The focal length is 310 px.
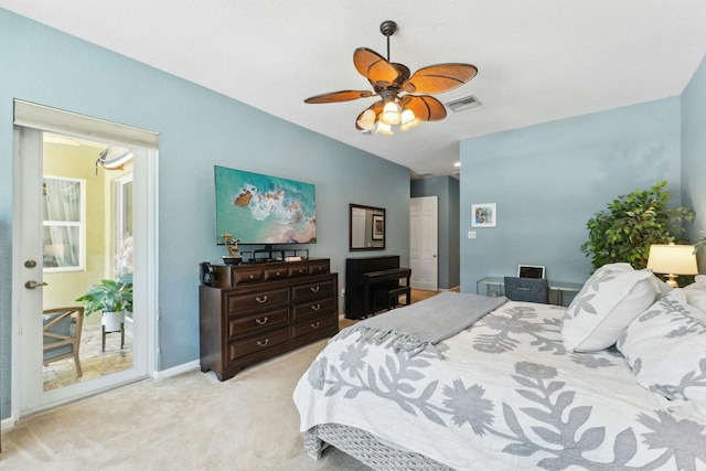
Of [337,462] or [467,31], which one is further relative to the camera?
[467,31]

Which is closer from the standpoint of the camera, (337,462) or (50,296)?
(337,462)

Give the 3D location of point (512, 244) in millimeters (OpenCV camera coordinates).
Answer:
(2145, 119, 4211)

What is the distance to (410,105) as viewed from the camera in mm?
2385

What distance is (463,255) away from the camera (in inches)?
181

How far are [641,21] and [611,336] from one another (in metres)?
2.09

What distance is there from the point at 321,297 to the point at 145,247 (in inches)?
70.4

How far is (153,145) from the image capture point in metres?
2.68

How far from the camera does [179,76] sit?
2.81 metres

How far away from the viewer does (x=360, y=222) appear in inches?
196

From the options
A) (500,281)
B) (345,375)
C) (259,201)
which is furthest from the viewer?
(500,281)

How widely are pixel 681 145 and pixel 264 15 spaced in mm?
4095

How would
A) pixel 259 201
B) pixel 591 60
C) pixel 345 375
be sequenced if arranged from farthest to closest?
1. pixel 259 201
2. pixel 591 60
3. pixel 345 375

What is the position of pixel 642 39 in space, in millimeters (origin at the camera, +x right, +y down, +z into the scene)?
(2075, -1407, 2242)

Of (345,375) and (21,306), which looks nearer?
(345,375)

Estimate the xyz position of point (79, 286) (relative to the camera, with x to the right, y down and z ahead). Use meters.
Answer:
(-2.14, 0.40, 2.45)

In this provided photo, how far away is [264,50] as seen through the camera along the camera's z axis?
93.9 inches

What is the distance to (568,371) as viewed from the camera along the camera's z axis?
1.30m

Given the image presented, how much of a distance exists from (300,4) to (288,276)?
229cm

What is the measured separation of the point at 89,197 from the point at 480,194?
4.37m

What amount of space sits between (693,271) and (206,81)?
4140 millimetres

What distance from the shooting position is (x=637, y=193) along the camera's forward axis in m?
2.98

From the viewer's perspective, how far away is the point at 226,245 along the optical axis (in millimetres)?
3014
